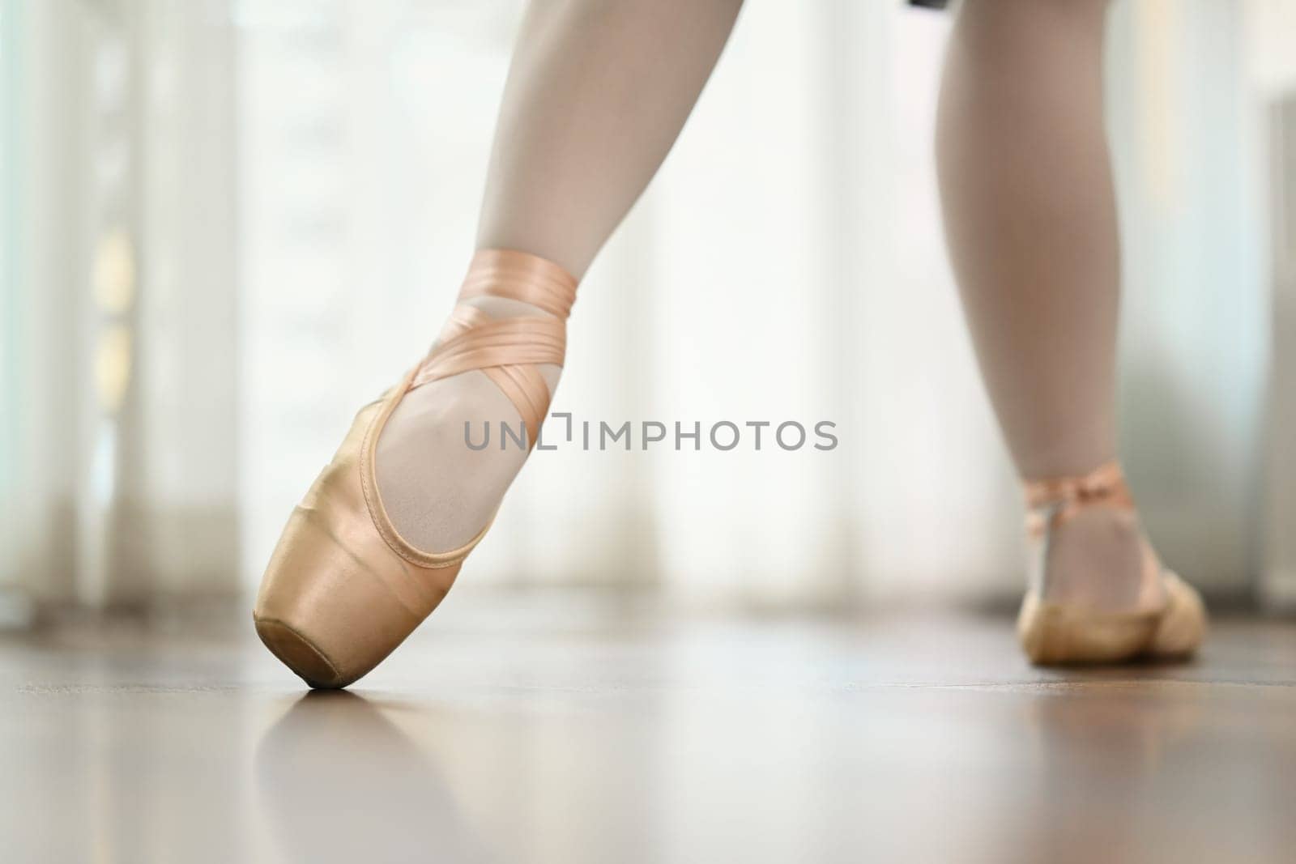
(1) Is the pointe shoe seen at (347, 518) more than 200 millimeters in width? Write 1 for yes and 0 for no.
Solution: 0
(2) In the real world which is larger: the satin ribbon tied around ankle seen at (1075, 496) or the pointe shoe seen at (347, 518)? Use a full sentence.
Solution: Judging true size, the larger of the satin ribbon tied around ankle seen at (1075, 496) and the pointe shoe seen at (347, 518) is the pointe shoe.
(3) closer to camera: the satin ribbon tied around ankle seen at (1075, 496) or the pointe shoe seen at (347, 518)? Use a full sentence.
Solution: Between the satin ribbon tied around ankle seen at (1075, 496) and the pointe shoe seen at (347, 518), the lens is nearest to the pointe shoe.
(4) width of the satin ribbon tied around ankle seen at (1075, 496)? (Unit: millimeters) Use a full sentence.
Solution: Measured across, the satin ribbon tied around ankle seen at (1075, 496) comes to 23 millimeters.
